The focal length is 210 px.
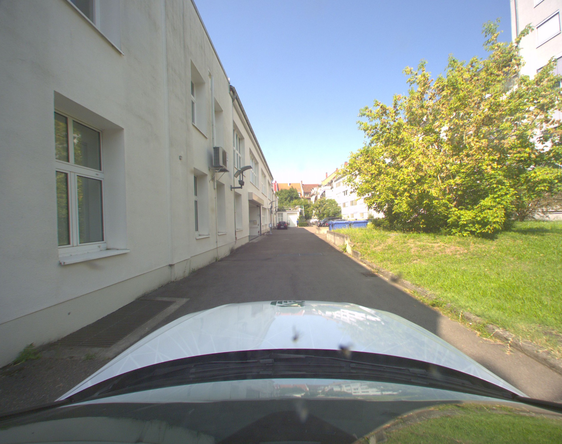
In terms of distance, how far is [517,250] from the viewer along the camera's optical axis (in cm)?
607

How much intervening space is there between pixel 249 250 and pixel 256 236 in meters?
10.8

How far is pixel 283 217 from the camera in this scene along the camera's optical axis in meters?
51.9

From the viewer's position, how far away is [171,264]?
17.5 feet

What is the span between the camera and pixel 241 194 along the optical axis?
1391 cm

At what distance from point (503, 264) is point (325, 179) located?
73.9m

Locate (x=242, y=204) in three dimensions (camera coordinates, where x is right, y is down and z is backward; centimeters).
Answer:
(-284, -106, -1423)

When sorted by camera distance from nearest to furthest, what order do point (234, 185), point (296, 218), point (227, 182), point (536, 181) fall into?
1. point (536, 181)
2. point (227, 182)
3. point (234, 185)
4. point (296, 218)

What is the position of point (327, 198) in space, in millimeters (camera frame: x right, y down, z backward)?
(12117, -6072, -59270)

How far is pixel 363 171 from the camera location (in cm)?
1116

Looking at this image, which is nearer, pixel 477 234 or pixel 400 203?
pixel 477 234

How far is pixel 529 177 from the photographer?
6814mm

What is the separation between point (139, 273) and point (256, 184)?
1799cm

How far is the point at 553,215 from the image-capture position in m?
14.9

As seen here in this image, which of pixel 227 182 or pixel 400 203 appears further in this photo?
pixel 227 182

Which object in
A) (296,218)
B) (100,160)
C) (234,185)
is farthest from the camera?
(296,218)

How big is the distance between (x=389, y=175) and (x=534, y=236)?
18.4ft

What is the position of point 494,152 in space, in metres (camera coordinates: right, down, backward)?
(7.62, -2.45, -7.63)

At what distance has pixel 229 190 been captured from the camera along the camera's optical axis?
35.3ft

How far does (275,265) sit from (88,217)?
206 inches

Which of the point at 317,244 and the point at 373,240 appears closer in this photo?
the point at 373,240

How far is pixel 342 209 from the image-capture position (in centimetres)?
5758

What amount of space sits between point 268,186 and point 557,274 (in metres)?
30.7
